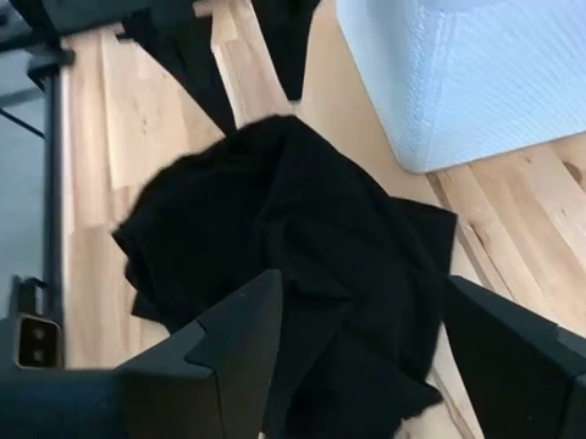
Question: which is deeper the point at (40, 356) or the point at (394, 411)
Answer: point at (40, 356)

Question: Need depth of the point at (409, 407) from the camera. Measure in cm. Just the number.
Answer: 28.4

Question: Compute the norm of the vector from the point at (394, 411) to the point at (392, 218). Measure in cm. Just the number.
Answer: 14.8

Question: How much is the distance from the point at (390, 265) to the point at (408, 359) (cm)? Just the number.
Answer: 7.5

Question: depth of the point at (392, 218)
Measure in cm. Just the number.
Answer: 32.4

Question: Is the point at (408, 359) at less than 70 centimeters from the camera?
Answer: yes

